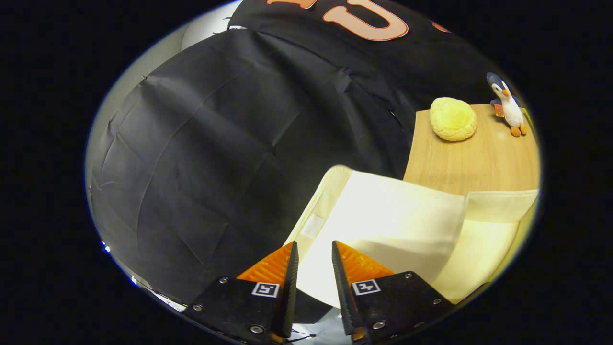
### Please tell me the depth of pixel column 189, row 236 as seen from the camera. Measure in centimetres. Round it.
Roughly 43 centimetres.

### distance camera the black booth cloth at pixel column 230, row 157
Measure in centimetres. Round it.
Roughly 52 centimetres.

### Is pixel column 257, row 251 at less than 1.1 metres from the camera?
Yes.

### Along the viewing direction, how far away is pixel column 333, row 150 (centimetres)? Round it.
Roughly 71 centimetres.

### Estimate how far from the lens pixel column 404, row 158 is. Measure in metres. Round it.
Roughly 0.87 metres.

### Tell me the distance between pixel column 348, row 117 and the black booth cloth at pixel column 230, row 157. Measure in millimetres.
Roughly 607 millimetres.

